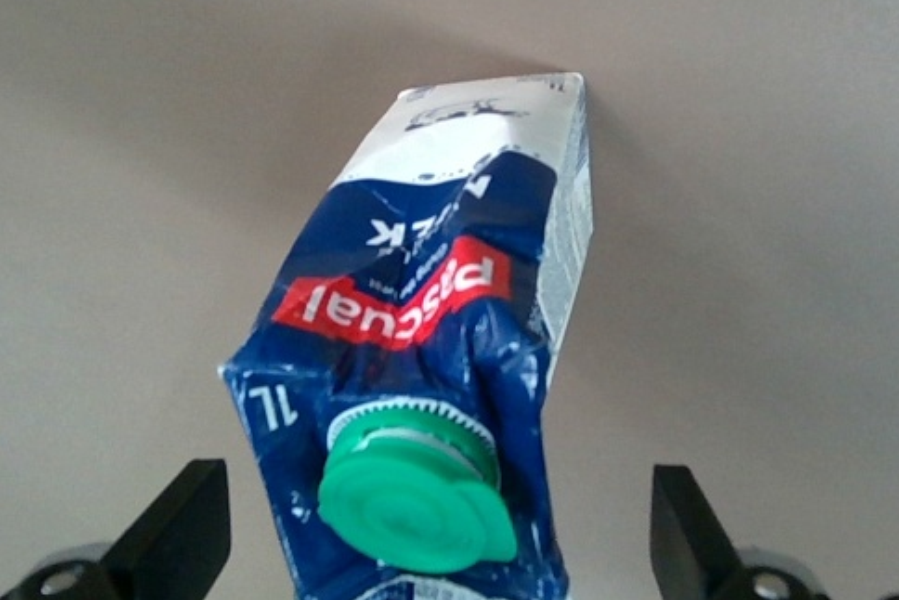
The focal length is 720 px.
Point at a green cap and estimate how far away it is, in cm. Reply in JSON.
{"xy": [409, 495], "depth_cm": 11.7}
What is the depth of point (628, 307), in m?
0.321
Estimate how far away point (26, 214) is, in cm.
33.1
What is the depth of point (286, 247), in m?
0.325
